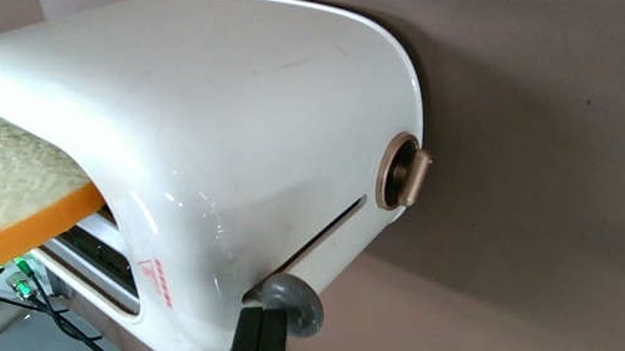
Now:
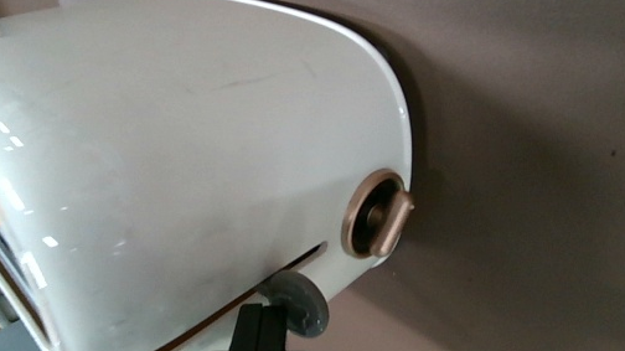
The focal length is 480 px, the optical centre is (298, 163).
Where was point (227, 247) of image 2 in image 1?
[302, 199]
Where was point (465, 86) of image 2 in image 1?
[464, 58]
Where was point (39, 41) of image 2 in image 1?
[99, 41]
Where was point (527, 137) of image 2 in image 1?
[518, 96]
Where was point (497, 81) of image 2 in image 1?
[492, 52]
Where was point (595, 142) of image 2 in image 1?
[574, 94]
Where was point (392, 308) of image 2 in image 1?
[403, 260]
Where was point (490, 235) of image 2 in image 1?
[490, 182]
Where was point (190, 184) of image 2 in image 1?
[273, 147]
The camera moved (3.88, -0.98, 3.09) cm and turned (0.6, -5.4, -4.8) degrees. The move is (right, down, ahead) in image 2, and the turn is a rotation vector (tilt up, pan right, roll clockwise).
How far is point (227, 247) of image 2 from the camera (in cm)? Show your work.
Match in image 1: (302, 199)
Lens distortion: small
Without the rotation = (302, 199) rotated by (-0.6, 5.4, 4.8) degrees = (344, 206)
Parallax in x = 344 − 227 = 117 px
Pixels from centre = 344 − 298 = 46 px
Depth = (focal length × move right − pixels from centre × move ahead) / parallax = (480 × 3.88 − 46 × 3.09) / 117 = (1862.4 − 142.14) / 117 = 1720.26 / 117 = 14.7 cm
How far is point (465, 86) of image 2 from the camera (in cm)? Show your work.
Match in image 1: (464, 58)
Lens distortion: small
Without the rotation = (464, 58) rotated by (-0.6, 5.4, 4.8) degrees = (525, 76)
Parallax in x = 525 − 465 = 60 px
Pixels from centre = 525 − 298 = 227 px
Depth = (focal length × move right − pixels from centre × move ahead) / parallax = (480 × 3.88 − 227 × 3.09) / 60 = (1862.4 − 701.43) / 60 = 1160.97 / 60 = 19.3 cm
